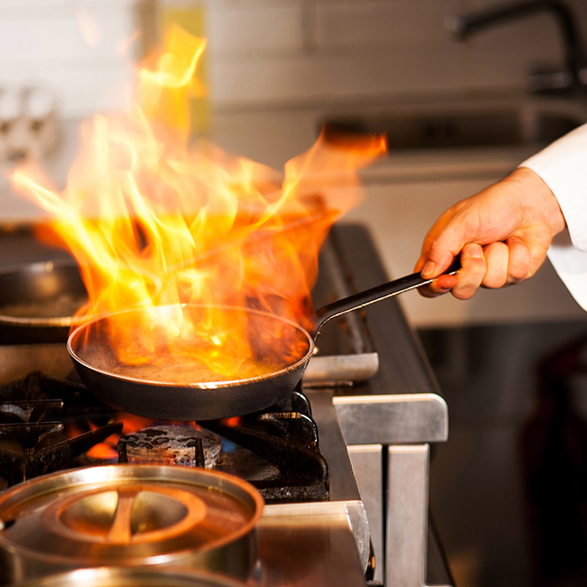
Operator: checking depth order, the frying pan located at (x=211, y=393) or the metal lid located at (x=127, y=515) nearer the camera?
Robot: Looking at the frying pan located at (x=211, y=393) and the metal lid located at (x=127, y=515), the camera sits closer to the metal lid.
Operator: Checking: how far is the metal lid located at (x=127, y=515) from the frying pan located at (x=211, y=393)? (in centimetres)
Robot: The direct distance between the metal lid located at (x=127, y=515) and the frying pan located at (x=211, y=393) works out to 20cm.
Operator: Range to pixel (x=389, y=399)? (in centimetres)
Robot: The distance from the camera to pixel (x=389, y=399) comes out to 148cm.
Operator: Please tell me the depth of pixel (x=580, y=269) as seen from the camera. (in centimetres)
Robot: From where the picture was taken, pixel (x=580, y=269) is about 182cm away.
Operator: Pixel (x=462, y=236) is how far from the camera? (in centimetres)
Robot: The range from the camera to pixel (x=462, y=236) is 163cm.
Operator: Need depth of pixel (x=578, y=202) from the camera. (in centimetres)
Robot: Pixel (x=578, y=202) has a depth from the camera of 169cm.
